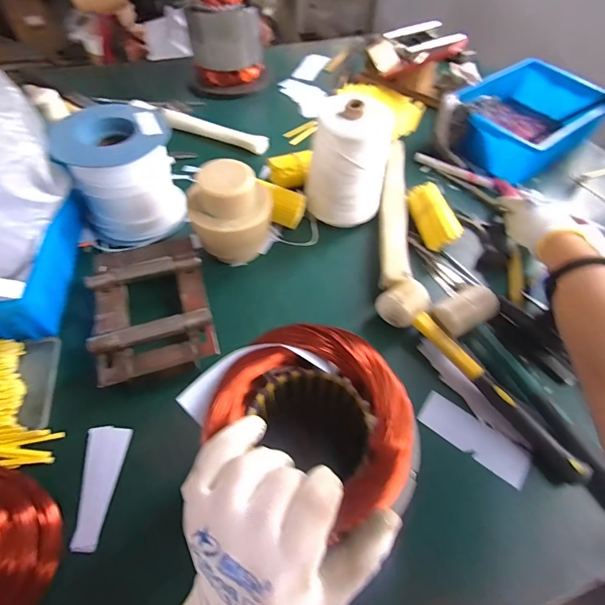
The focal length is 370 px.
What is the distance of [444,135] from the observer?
68.1cm

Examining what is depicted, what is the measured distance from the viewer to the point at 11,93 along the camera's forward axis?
0.420 m

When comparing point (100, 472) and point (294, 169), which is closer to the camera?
point (100, 472)

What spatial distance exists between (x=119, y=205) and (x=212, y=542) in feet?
1.566

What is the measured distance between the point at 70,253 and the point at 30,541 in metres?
0.348

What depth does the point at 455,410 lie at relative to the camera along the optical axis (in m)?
0.437

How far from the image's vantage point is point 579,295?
376mm

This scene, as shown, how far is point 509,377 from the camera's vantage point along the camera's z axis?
1.481 feet

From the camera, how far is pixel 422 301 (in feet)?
1.557

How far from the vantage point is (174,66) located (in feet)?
3.326

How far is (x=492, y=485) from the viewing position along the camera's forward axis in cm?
40.1

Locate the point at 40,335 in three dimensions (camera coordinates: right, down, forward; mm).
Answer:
(-323, 41, 455)

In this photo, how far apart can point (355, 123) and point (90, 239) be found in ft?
1.399

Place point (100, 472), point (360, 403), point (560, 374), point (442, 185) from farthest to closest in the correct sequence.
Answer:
point (442, 185), point (560, 374), point (100, 472), point (360, 403)

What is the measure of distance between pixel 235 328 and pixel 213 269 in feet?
0.323

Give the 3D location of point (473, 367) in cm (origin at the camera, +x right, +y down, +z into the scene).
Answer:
(20.6, 7.8, 44.5)

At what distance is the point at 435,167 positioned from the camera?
2.287 ft

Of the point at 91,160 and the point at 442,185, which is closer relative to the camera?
the point at 91,160

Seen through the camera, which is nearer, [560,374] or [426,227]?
[560,374]

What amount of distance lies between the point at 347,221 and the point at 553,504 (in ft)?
1.441

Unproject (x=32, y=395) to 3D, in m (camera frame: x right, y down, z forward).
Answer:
(-0.309, 0.107, 0.423)

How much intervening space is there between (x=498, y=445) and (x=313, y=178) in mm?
430

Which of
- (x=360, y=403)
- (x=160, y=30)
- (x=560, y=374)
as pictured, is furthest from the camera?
(x=160, y=30)
